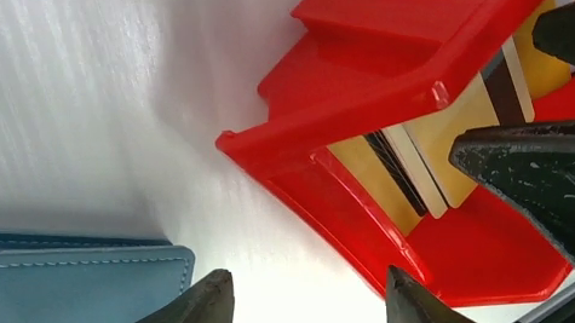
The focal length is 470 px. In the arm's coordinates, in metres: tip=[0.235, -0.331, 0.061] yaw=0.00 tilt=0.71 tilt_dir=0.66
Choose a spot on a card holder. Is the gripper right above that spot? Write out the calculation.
Card holder: pixel (6, 303)
Going straight down, the gripper lands at: (242, 224)
Error right in the image ~ -0.081 m
Error up in the image ~ 0.005 m (as if seen from straight overhead; perspective puts the point's pixel below the landing spot)
Image right, in the arm's axes = (cos(yaw), sin(yaw)) = (cos(0.00), sin(0.00)) = (1.000, 0.000)
Image up, in the arm's axes = (-sin(yaw), cos(yaw)) = (0.000, 1.000)
Move = error right * image right + error up * image up = -0.081 * (1.000, 0.000) + 0.005 * (0.000, 1.000) = (-0.081, 0.005) m
New position = tip + move = (0.235, -0.331) + (-0.081, 0.005) = (0.154, -0.326) m
Length of the move = sqrt((-0.081)**2 + 0.005**2) = 0.081 m
Lined up (within 0.02 m)? 0.081 >= 0.02, so no
